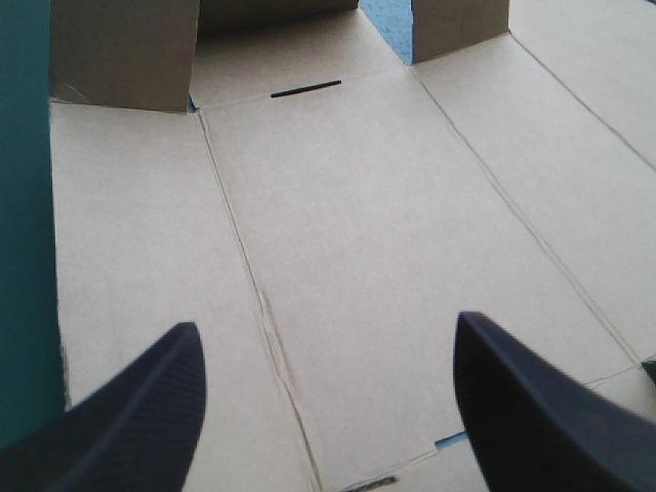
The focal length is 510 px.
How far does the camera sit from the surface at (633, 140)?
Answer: 14.9 in
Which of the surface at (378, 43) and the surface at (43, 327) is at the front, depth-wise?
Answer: the surface at (43, 327)
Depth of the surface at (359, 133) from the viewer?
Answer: 15.0 in
